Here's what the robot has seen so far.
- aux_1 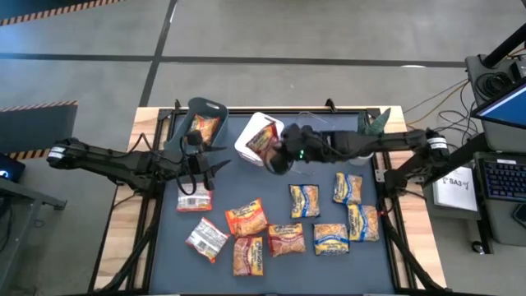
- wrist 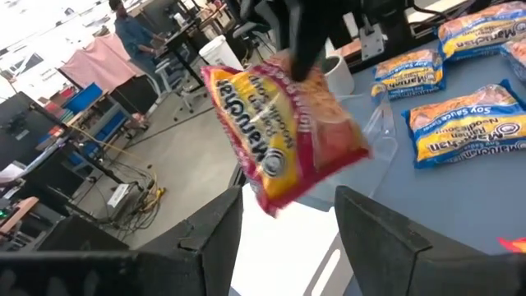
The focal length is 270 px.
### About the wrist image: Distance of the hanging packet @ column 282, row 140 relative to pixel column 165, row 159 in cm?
roughly 356.3 centimeters

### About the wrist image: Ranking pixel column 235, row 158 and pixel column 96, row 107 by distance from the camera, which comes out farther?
pixel column 96, row 107

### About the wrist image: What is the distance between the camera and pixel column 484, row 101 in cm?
roughly 34.2 centimeters

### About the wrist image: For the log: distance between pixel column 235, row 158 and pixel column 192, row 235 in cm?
roughly 243.6 centimeters

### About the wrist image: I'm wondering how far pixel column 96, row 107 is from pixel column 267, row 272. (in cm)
roughly 521.6 centimeters

